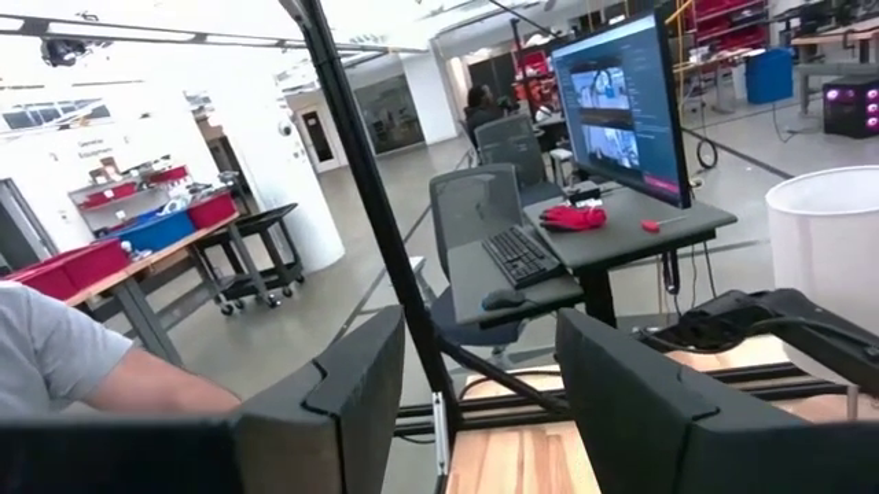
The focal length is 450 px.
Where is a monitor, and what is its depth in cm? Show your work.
Location: (611, 66)
Opposite edges: (606, 30), (633, 188)
Size in the image = sqrt((633 - 606)**2 + (188 - 30)**2) = 160 px
True size ~ 40.8 cm
Depth = focal length * true size / size in the image = 450 * 40.8 / 160 = 114.8 cm
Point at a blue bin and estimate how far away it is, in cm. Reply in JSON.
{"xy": [157, 231], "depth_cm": 339.9}
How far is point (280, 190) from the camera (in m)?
4.713
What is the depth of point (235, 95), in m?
4.402
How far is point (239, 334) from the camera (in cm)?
406.4
